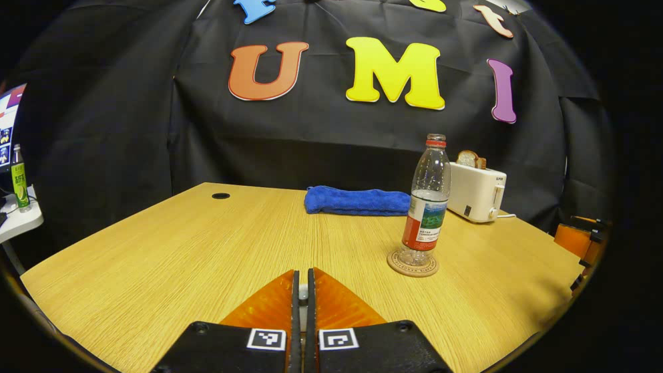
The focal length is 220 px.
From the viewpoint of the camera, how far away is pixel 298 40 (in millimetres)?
605

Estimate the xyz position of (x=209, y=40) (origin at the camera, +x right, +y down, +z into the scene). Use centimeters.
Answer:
(-50.3, -72.9, 59.1)

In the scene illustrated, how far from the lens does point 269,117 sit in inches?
25.28

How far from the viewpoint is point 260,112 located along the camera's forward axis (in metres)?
0.64

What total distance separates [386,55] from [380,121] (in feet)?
0.92

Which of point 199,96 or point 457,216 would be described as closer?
point 457,216

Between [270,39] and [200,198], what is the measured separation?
0.72m

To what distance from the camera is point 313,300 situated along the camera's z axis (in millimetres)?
105

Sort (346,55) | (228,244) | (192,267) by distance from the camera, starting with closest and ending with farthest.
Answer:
(192,267) → (228,244) → (346,55)

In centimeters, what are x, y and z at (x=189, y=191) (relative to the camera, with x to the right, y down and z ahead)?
(-42.4, 1.9, 53.6)

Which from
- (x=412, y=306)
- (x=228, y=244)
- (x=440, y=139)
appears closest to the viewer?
(x=412, y=306)

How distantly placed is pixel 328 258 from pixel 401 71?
0.66 m

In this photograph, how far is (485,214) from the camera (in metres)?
0.44

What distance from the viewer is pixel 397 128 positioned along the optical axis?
61.4 centimetres

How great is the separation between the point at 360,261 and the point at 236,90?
734 mm

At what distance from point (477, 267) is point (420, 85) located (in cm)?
61.1

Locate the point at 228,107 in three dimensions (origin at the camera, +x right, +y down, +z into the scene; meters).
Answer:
(-0.364, -0.321, 0.644)

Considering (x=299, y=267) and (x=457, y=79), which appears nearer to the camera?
(x=299, y=267)

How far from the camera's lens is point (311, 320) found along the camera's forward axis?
8.4cm

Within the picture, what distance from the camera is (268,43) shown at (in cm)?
61.4

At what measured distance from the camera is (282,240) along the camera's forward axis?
33.6cm

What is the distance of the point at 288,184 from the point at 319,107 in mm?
300
